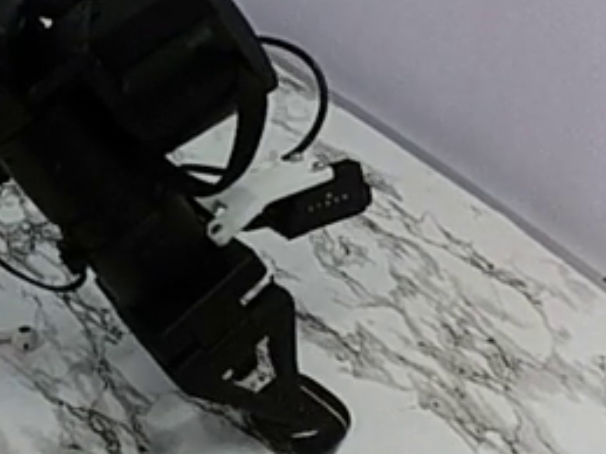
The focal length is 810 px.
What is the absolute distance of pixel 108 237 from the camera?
1.143ft

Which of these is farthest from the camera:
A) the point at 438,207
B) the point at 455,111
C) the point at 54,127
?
the point at 455,111

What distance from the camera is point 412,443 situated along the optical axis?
18.26 inches

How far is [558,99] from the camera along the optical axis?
0.636 m

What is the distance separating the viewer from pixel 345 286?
556 millimetres

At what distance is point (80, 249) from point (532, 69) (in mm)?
432

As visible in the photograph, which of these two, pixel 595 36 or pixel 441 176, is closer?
pixel 595 36

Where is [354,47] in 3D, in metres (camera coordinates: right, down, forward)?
(0.052, -0.169, 0.759)

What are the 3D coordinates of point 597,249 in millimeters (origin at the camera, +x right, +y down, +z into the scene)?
(250, 20, 653)

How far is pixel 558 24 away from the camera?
2.016 feet

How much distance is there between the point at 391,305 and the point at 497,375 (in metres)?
0.087

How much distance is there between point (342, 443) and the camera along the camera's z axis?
0.452 meters

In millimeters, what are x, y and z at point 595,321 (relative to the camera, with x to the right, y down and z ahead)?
(226, 72, 592)

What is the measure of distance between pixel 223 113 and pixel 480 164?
425 mm

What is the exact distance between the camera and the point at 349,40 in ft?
2.490

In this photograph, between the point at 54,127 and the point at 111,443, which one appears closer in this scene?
the point at 54,127

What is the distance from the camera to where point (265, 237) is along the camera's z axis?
57.6cm

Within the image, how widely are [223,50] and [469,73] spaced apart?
1.367 feet

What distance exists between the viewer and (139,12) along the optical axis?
0.987ft

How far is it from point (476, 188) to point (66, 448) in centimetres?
44.4

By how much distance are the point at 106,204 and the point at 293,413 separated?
15.7cm

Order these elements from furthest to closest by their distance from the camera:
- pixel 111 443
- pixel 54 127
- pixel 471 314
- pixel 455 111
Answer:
pixel 455 111, pixel 471 314, pixel 111 443, pixel 54 127
